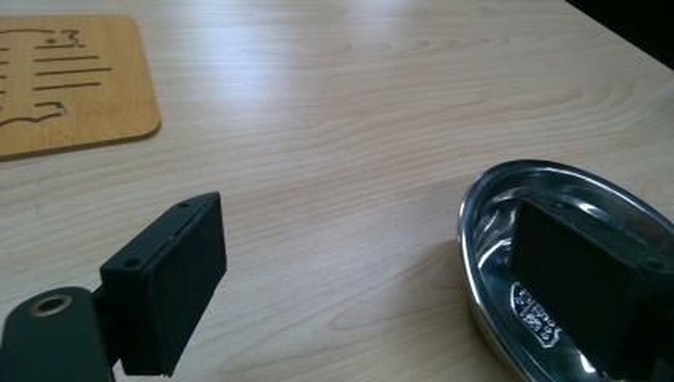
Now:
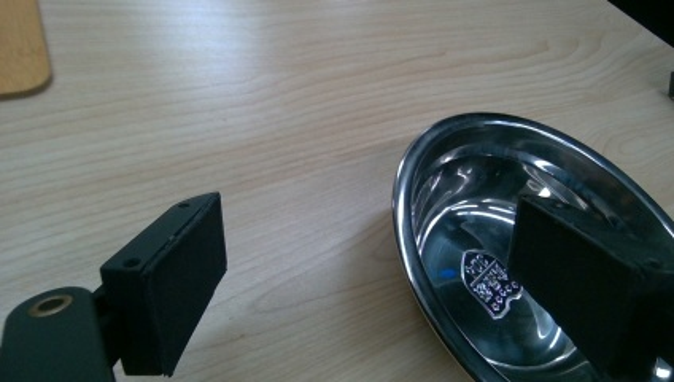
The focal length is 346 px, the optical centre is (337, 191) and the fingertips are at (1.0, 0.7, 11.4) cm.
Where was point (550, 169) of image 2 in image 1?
[594, 212]
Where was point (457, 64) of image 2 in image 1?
[497, 110]
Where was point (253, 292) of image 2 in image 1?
[331, 311]
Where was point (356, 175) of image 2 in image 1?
[413, 212]
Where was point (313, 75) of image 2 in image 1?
[371, 121]
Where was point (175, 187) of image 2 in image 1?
[262, 218]
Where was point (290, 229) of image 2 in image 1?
[359, 258]
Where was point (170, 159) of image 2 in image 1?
[256, 194]
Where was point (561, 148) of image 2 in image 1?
[603, 193]
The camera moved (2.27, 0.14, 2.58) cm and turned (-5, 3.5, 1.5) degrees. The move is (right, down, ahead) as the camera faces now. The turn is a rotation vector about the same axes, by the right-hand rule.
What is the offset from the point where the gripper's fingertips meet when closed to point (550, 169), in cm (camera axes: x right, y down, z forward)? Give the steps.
In image 1: (594, 212)
Lens distortion: small
Without the rotation = (594, 212) rotated by (5, -3.5, -1.5) degrees = (562, 175)
Parallax in x = 562 - 550 = 12 px
Pixels from centre = 562 - 337 = 225 px
Depth = (focal length × move right - pixels from centre × move ahead) / parallax = (346 × 2.27 - 225 × 2.58) / 12 = (785.42 - 580.5) / 12 = 204.92 / 12 = 17.1 cm
Right of the camera ≈ 10.7 cm
Down from the camera ≈ -1.1 cm
Offset = (right, down, depth) - fingertips = (10.7, -1.1, 17.1) - (1.0, 0.7, 11.4) = (9.7, -1.8, 5.7) cm
Would the fingertips close on that exact spot? no
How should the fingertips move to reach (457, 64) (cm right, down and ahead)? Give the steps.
In image 1: (497, 110)
Lens distortion: small
Without the rotation = (497, 110) rotated by (5, -3.5, -1.5) degrees = (473, 76)
Parallax in x = 473 - 457 = 16 px
Pixels from centre = 473 - 337 = 136 px
Depth = (focal length × move right - pixels from centre × move ahead) / parallax = (346 × 2.27 - 136 × 2.58) / 16 = (785.42 - 350.88) / 16 = 434.54 / 16 = 27.2 cm
Right of the camera = (x - centre x) × depth / focal length = (457 - 337) × 27.2 / 346 = 9.4 cm
Down from the camera = (y - centre y) × depth / focal length = (64 - 191) × 27.2 / 346 = -10.0 cm
Offset = (right, down, depth) - fingertips = (9.4, -10.0, 27.2) - (1.0, 0.7, 11.4) = (8.4, -10.7, 15.8) cm
Would the fingertips close on that exact spot? no
